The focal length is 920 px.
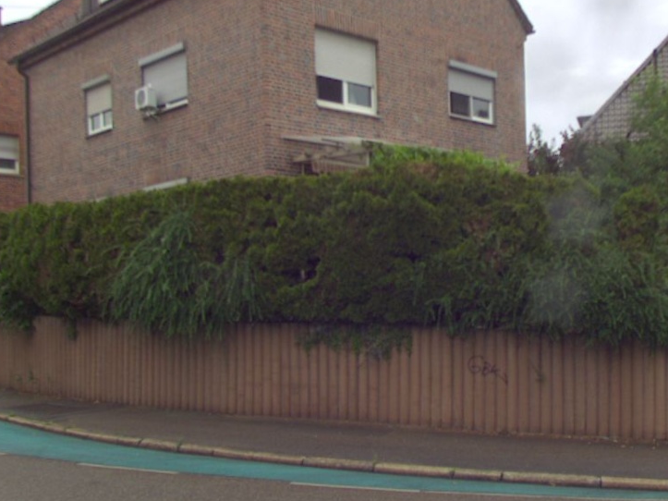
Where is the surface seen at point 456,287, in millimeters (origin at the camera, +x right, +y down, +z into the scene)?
(1912, 551, 14160)

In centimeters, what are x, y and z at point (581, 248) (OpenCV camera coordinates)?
(375, -3, 1375)

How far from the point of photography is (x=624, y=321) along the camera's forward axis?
13.5 meters

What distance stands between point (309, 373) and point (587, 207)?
17.1 ft

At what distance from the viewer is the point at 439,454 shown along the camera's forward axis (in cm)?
1209

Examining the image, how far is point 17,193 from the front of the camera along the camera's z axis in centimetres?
3172

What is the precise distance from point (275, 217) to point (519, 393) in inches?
190

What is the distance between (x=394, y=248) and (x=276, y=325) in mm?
2690

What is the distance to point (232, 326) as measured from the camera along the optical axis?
1577 centimetres

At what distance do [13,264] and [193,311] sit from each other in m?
5.41

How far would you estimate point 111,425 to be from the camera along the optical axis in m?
15.3

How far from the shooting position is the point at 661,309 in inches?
534

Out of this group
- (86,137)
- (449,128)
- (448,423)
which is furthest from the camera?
(86,137)

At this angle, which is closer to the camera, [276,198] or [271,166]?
[276,198]

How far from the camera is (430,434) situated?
1401 centimetres

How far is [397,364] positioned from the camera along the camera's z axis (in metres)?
14.8

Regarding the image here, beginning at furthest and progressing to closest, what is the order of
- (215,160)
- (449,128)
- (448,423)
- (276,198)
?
(449,128), (215,160), (276,198), (448,423)

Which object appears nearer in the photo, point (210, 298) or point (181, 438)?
point (181, 438)

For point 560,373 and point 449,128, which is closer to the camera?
point 560,373

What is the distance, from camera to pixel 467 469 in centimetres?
1096

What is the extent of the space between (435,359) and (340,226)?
8.39ft

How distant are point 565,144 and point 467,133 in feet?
23.0

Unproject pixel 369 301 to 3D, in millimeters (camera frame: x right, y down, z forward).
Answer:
(567, 808, 14746)
